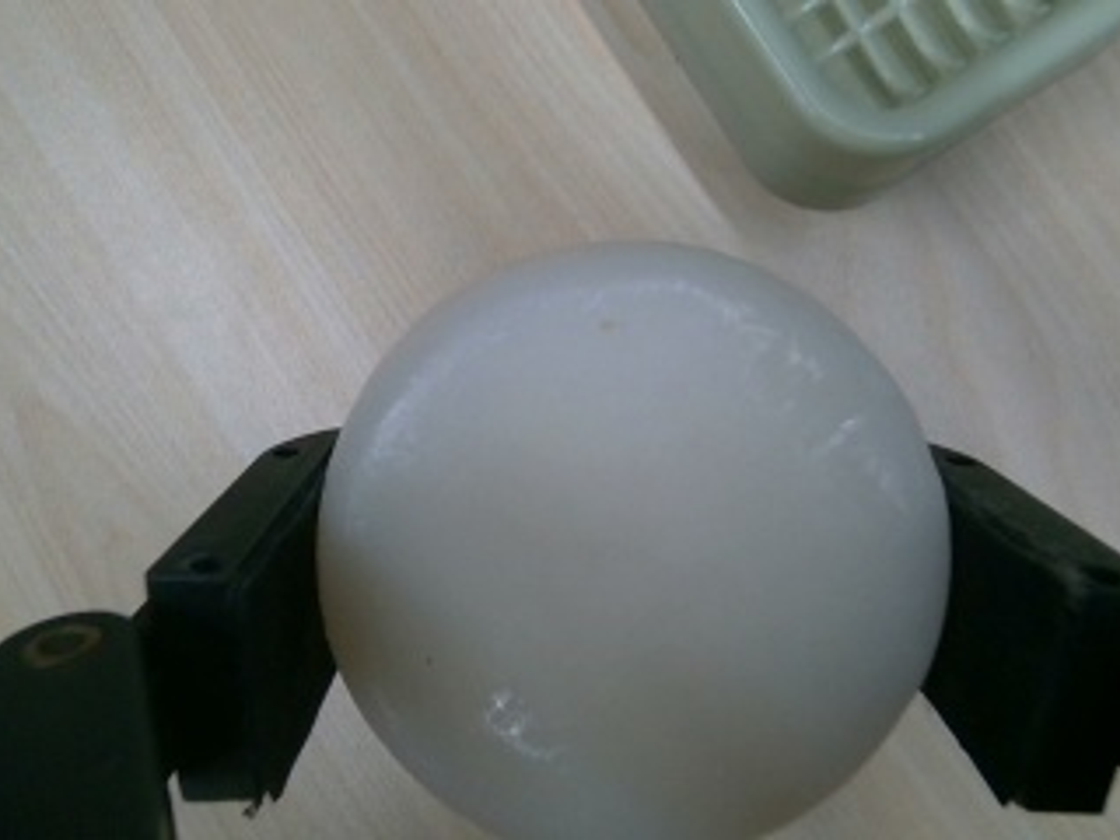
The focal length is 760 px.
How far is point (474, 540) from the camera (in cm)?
7.3
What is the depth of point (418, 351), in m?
0.076
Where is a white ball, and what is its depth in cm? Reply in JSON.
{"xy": [635, 516], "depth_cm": 7.1}
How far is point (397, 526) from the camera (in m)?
0.075
